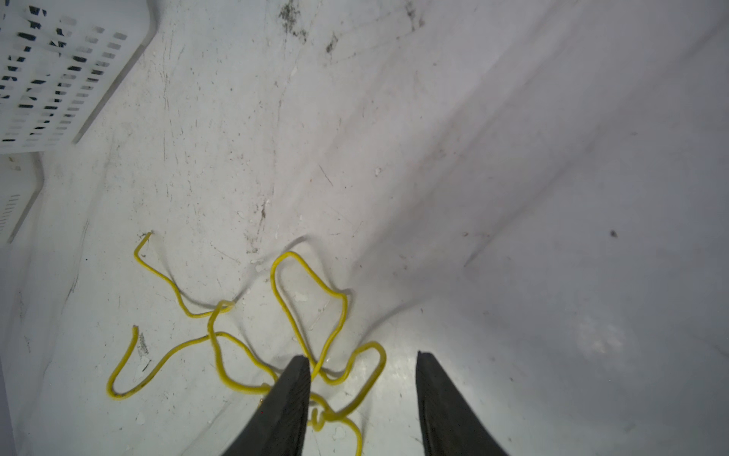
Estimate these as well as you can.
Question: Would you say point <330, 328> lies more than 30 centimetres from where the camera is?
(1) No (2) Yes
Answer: (1) No

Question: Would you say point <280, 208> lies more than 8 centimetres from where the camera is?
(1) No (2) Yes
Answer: (2) Yes

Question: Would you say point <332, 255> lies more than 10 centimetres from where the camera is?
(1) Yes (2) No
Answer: (1) Yes

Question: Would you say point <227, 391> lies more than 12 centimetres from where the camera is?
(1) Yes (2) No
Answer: (1) Yes

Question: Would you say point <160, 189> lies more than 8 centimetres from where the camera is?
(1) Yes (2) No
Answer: (1) Yes

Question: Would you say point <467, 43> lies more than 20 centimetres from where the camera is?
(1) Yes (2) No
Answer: (2) No

